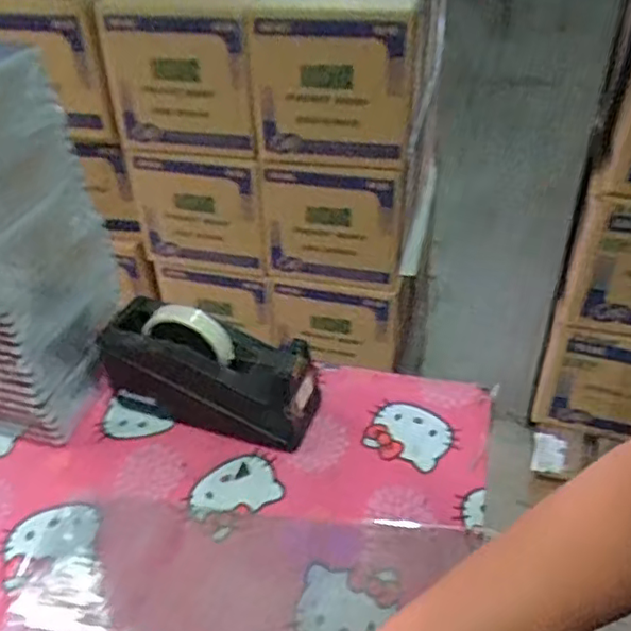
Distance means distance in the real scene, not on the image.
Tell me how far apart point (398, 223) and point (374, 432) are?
0.827 m

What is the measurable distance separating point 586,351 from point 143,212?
1.029m

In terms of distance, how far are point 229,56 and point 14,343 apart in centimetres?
85.3

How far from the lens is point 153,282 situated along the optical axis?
1.650m

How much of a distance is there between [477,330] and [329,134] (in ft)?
1.950

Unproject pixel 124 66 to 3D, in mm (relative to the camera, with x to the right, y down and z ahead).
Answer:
(-384, -501, 1311)

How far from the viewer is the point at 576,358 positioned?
1.332 m

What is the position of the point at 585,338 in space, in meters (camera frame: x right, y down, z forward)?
(0.542, 0.046, 1.306)

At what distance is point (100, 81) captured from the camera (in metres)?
1.392

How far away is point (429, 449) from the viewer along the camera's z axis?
611 mm

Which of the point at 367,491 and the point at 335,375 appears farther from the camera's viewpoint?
the point at 335,375

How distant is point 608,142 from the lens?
1120 mm

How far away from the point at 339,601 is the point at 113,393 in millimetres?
313

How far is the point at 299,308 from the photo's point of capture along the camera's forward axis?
60.88 inches

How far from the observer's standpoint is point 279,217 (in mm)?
1427

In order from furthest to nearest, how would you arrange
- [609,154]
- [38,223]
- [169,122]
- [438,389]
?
[169,122], [609,154], [438,389], [38,223]

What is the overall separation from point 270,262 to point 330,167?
27.8 centimetres

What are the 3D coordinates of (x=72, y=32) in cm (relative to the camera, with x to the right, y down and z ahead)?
(-49.6, -57.8, 133.0)

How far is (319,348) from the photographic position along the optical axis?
1.607 m

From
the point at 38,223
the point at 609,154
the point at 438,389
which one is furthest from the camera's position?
the point at 609,154

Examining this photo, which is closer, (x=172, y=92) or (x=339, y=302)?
(x=172, y=92)

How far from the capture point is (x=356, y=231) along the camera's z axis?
138.1 cm

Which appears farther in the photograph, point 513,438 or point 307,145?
point 513,438
